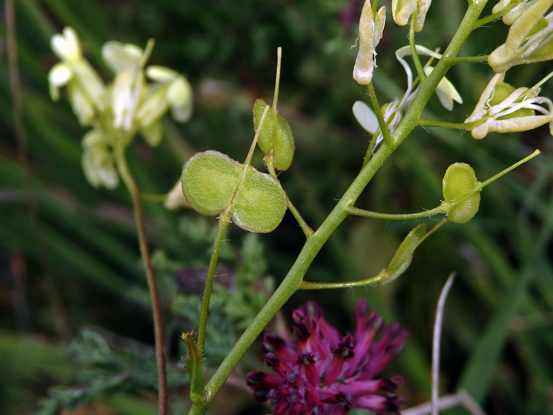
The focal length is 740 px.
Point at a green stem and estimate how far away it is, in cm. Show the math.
Location: (210, 277)
Opposite edges: (199, 352), (225, 210)
Apparent span = √((225 − 199)² + (352 − 210)²) = 144 px
Actual span ≈ 1.5 cm
Distance = focal length × actual span / apparent span = 740 × 1.5 / 144 = 7.7 cm
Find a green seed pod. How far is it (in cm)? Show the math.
Location: (234, 191)
Opposite edges: (184, 168), (284, 215)
Apparent span = √((284 − 184)² + (215 − 168)²) = 110 px
Actual span ≈ 1.2 cm
Distance = focal length × actual span / apparent span = 740 × 1.2 / 110 = 8.1 cm
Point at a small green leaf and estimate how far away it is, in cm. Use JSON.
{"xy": [194, 370], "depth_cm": 7.7}
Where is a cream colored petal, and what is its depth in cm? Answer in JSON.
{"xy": [445, 91], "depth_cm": 8.9}
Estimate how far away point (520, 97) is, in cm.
8.3
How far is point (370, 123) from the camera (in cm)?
9.0
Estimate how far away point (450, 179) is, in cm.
8.0
